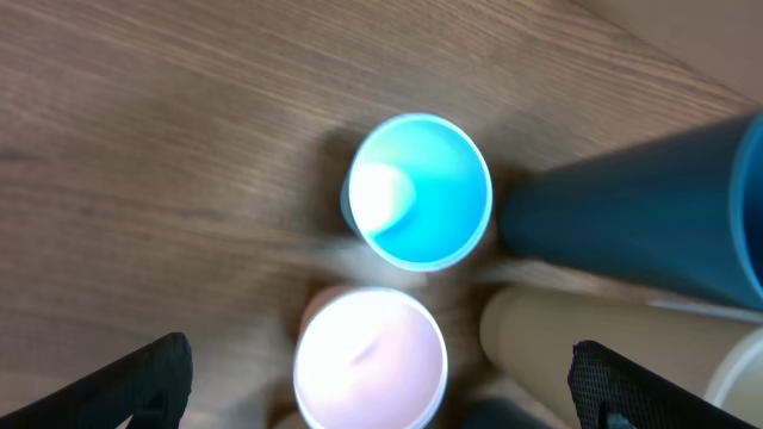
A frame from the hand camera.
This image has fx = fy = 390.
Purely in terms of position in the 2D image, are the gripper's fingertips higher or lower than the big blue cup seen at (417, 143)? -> lower
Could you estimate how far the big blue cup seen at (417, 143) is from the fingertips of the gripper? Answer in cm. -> 14.9
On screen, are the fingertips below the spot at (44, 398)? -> no
